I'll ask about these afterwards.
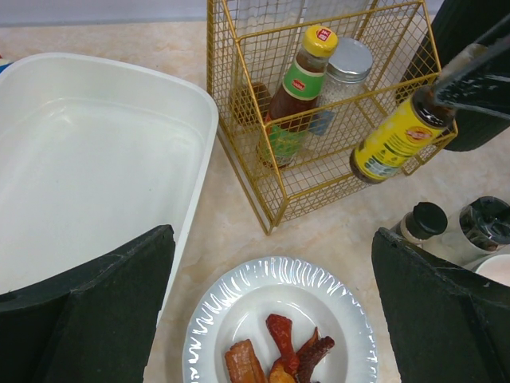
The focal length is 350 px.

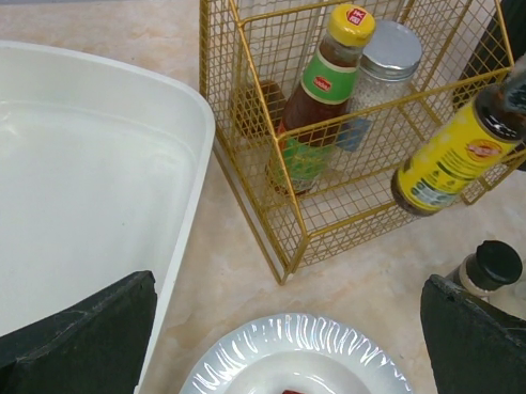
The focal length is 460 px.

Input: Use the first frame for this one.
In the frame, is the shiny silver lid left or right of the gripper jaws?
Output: right
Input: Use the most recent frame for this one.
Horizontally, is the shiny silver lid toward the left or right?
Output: right
